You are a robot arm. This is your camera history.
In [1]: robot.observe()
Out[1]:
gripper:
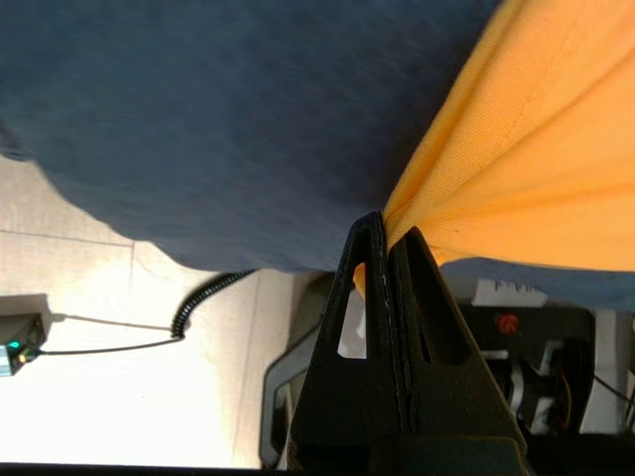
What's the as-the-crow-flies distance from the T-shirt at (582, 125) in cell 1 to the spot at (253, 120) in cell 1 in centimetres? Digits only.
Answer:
10
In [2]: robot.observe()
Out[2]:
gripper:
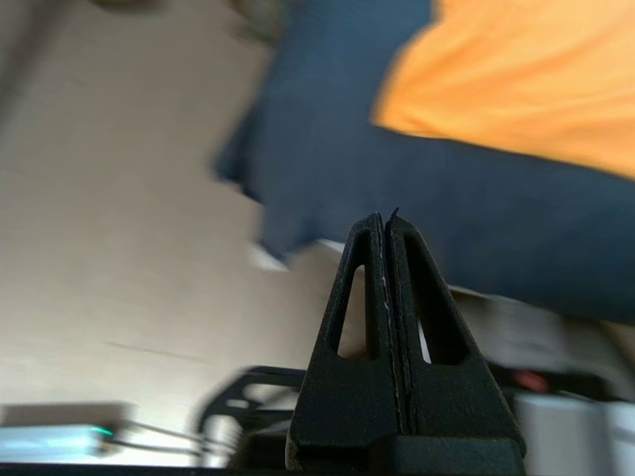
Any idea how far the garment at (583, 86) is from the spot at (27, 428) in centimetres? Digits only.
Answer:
92
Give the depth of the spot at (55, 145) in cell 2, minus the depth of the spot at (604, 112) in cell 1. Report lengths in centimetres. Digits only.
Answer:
81
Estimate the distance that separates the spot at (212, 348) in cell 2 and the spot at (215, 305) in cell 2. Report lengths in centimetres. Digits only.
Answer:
8
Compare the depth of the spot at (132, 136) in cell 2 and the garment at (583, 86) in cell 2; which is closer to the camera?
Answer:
garment at (583, 86) in cell 2
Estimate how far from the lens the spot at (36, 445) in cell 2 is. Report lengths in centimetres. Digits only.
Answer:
71
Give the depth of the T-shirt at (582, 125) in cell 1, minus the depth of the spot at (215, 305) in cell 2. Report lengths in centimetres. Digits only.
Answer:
-75
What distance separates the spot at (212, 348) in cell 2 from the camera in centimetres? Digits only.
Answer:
84
